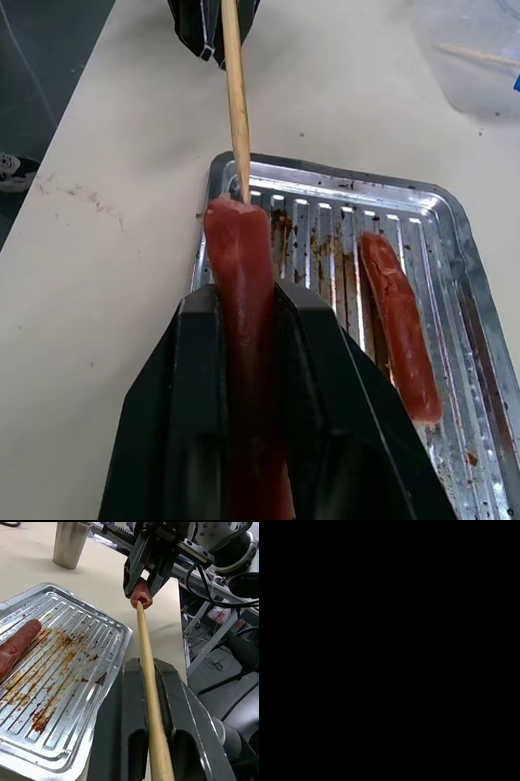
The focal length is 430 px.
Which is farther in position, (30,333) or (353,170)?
(353,170)

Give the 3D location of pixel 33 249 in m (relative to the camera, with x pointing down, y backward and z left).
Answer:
(-0.005, -0.188, 0.104)

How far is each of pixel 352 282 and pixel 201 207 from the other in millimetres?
84

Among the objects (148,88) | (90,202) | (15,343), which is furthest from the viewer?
(148,88)

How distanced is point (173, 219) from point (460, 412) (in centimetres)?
15.4

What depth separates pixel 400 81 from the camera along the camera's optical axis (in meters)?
0.314

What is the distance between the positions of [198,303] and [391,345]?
5.00 inches

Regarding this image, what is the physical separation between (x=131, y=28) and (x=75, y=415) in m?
0.254

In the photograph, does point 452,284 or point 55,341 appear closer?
point 55,341

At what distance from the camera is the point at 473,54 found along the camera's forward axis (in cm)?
33.9

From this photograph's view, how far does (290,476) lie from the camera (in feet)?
0.247

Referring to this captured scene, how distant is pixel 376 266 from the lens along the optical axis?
20.3 cm

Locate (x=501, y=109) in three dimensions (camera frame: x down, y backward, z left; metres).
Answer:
(-0.108, -0.318, -0.172)

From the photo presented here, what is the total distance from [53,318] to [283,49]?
0.242 meters

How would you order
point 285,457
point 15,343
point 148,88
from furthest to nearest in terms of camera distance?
point 148,88
point 15,343
point 285,457

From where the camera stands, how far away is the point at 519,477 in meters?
0.170

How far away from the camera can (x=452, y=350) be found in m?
0.200

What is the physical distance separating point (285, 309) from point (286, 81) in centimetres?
24.2

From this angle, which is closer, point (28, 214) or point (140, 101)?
point (28, 214)

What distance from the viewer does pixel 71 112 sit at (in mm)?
236

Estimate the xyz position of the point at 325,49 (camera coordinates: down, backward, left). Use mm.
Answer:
(-154, -316, -47)

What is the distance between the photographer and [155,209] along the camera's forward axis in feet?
0.700

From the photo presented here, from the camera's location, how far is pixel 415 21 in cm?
36.4
